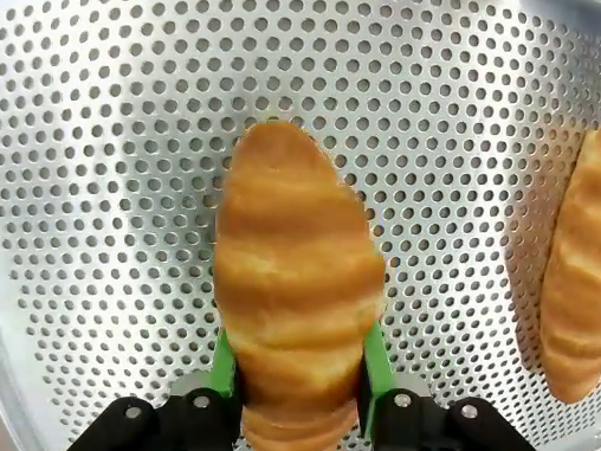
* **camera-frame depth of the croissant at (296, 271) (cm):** 11.7
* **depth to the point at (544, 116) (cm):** 16.3
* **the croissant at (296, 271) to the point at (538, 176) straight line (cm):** 12.5
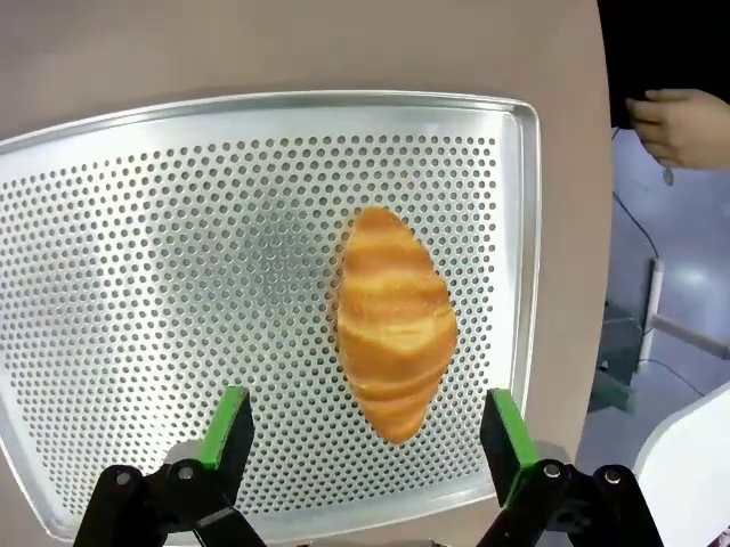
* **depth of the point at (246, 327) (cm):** 23.9
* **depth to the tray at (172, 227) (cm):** 21.6
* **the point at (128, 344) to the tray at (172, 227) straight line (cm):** 7.9
